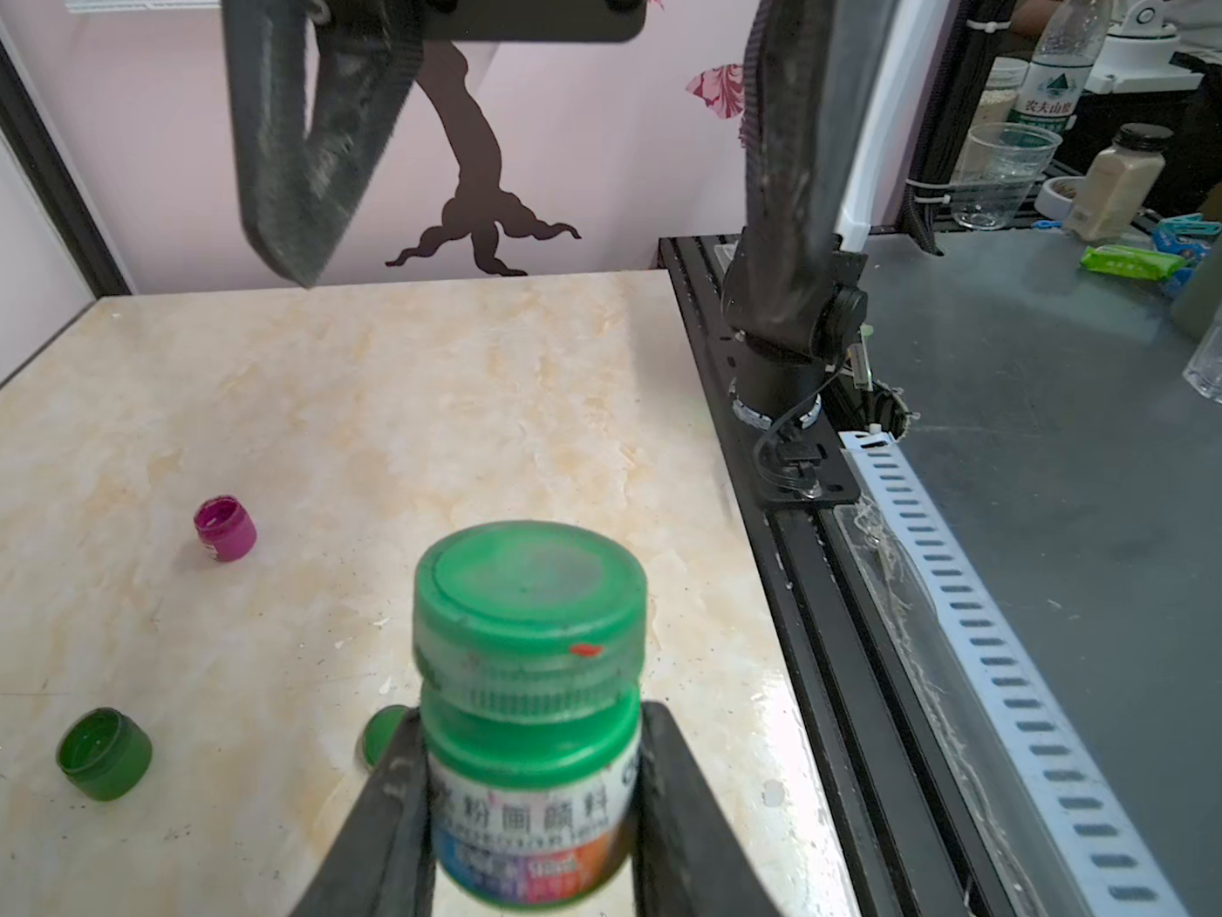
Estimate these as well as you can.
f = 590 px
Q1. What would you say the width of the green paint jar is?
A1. ~30 mm

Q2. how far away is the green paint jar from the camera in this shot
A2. ~82 mm

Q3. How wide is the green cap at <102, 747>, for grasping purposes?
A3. ~43 mm

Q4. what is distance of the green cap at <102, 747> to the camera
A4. ~309 mm

